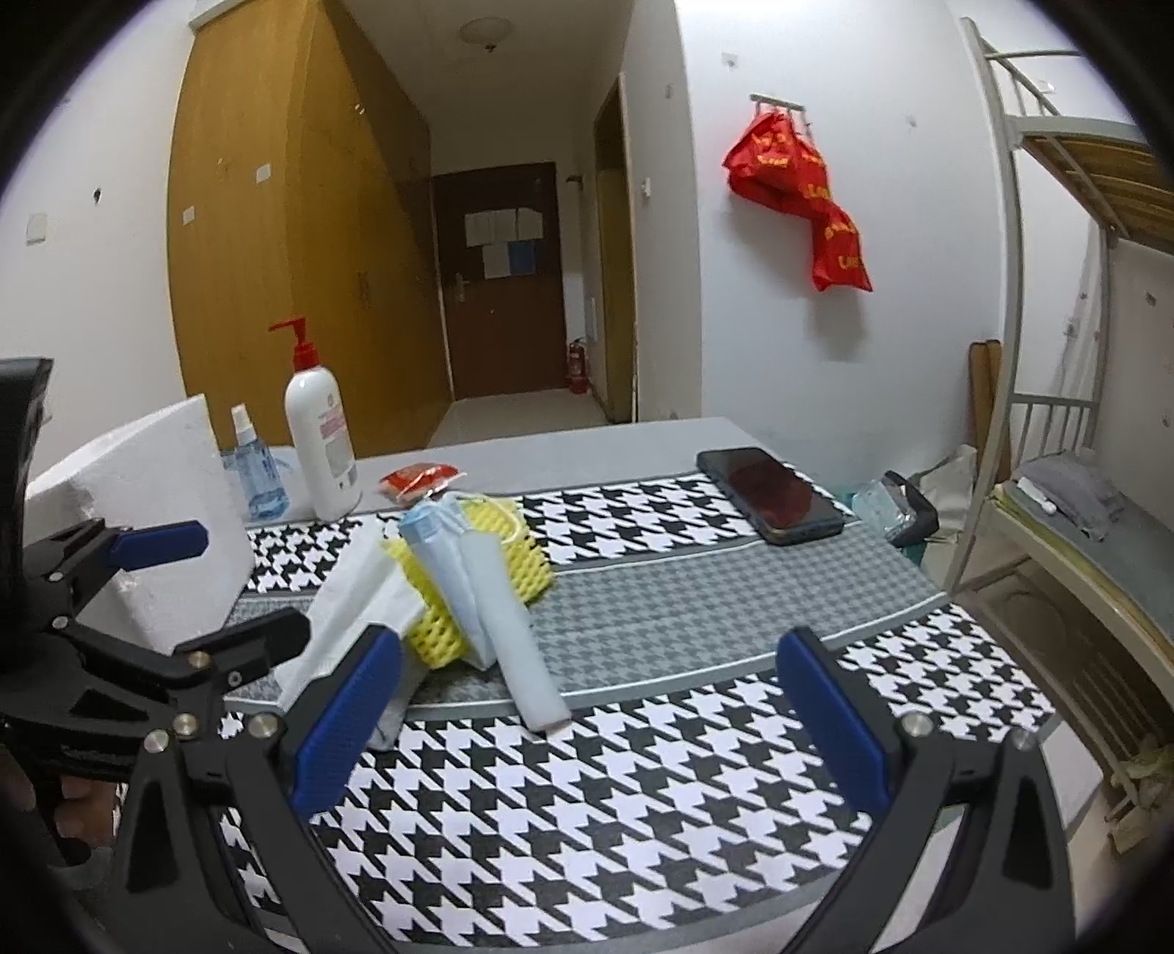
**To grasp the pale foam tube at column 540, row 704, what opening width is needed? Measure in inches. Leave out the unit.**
0.9

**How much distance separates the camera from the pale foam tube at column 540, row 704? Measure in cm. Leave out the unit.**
19.2

